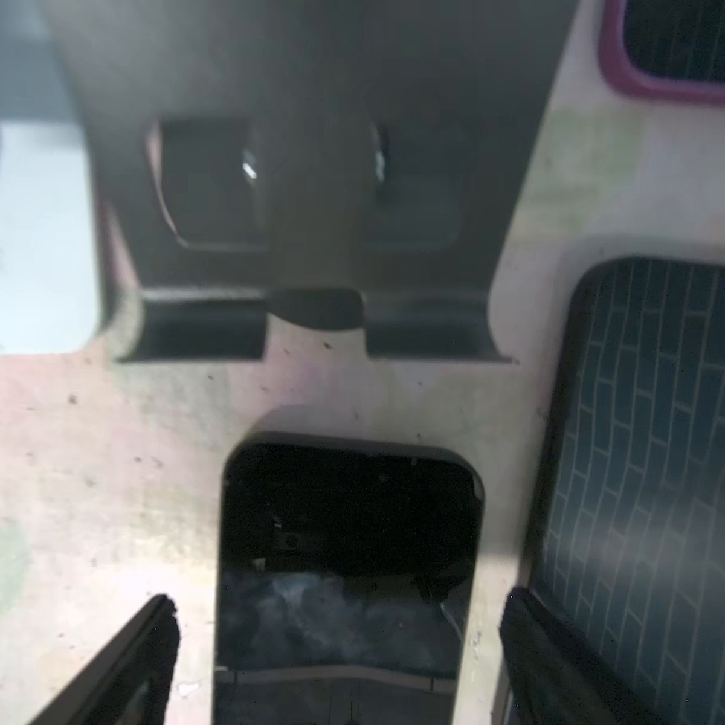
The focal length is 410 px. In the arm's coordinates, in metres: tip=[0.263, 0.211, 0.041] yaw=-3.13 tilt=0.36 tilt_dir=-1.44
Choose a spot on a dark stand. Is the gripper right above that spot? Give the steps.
Dark stand: pixel (310, 206)
Where the gripper would land: (332, 563)
Error right in the picture ≈ -0.001 m
Error up in the picture ≈ 0.077 m
Picture right, in the arm's axes = (cos(yaw), sin(yaw)) = (cos(-3.13), sin(-3.13)) = (-1.000, -0.012)
Picture up, in the arm's axes = (-sin(yaw), cos(yaw)) = (0.012, -1.000)
Move = error right · picture right + error up · picture up = -0.001 · (-1.000, -0.012) + 0.077 · (0.012, -1.000) = (0.002, -0.077) m
New position = tip + move = (0.263, 0.211) + (0.002, -0.077) = (0.265, 0.134) m
Distance to move = √(0.002² + (-0.077)²) = 0.077 m
Lined up (within 0.02 m)? 0.077 ≥ 0.02, so no
